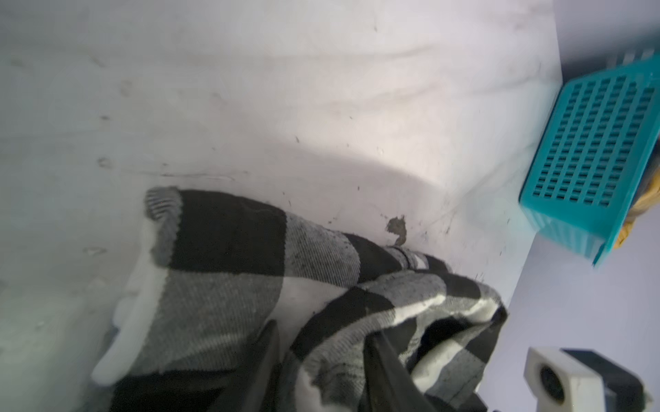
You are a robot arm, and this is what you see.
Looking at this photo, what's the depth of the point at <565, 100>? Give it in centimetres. 35 cm
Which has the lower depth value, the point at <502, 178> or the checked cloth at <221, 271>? the checked cloth at <221, 271>
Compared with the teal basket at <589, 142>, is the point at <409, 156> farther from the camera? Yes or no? no
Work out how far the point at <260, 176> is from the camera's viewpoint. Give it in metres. 0.10 m
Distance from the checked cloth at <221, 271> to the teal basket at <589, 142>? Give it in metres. 0.47 m
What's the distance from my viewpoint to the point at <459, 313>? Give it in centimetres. 14 cm
